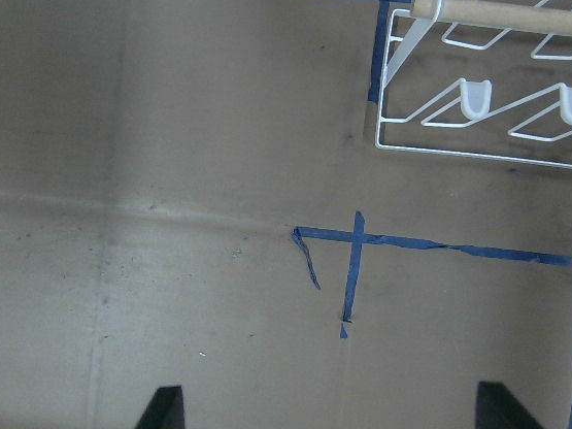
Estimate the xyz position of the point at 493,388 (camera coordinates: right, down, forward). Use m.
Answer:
(0.060, 0.050, 0.137)

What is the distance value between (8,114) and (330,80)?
32.3 cm

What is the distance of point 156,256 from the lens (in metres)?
0.482

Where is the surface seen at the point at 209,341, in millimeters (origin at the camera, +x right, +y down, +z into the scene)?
(-77, 128, 481)

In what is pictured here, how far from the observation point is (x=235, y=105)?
0.478m

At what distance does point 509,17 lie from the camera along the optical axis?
0.295 m

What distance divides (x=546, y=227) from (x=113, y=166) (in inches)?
17.09

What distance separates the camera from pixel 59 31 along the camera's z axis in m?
0.481

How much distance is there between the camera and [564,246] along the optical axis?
471mm

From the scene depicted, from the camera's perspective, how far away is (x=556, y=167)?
47.0cm

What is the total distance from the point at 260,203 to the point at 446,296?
8.17 inches

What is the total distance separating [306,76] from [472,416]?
37.7 cm

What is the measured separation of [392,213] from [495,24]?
213 mm

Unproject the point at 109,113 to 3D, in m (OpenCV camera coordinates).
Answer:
(-0.175, -0.100, 0.481)

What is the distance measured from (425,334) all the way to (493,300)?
75mm

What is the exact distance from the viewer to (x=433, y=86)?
47.2cm

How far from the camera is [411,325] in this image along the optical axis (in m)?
0.476

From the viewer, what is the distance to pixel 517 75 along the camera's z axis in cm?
46.9
